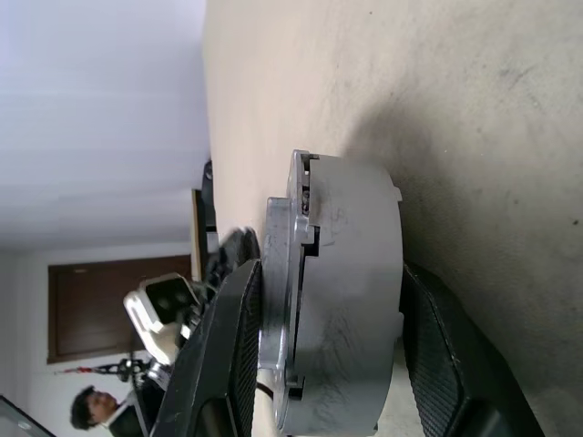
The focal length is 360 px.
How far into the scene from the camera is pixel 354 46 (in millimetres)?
141

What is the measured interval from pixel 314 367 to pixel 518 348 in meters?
0.044

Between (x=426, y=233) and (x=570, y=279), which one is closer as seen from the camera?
(x=570, y=279)

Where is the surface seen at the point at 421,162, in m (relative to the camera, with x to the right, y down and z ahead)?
(0.039, -0.016, 0.102)

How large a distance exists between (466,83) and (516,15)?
0.054ft

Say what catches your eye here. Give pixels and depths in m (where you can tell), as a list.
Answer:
- person [92,406]
- silver lid [278,299]: 0.087 m
- dark door [117,309]

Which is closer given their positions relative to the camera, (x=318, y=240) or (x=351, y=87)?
(x=318, y=240)

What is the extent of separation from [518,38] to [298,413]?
9.4 cm

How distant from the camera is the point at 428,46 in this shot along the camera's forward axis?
99 mm

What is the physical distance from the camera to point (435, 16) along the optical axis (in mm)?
95

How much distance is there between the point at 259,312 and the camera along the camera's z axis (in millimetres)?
86

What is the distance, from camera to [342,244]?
7.7cm

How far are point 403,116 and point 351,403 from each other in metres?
0.082

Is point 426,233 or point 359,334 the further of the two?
point 426,233

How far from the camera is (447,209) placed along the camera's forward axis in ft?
0.304

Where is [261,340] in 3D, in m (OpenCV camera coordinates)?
(-0.006, 0.030, 0.088)

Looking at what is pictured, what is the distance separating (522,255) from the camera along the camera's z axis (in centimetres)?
7.5

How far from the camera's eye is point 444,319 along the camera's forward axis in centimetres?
6.7
